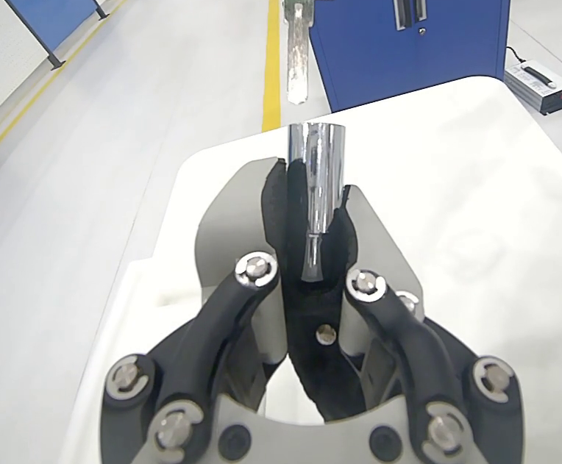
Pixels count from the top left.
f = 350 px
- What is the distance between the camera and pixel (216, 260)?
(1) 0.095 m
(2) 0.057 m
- 1
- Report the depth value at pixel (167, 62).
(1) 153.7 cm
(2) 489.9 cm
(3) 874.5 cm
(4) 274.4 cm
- 4
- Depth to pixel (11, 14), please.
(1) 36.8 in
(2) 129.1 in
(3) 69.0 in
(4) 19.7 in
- 2
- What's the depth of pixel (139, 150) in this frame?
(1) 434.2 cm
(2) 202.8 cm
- 2
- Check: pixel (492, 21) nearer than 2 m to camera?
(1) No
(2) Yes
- 2
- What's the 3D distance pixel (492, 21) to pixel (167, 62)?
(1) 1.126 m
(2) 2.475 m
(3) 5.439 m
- 2
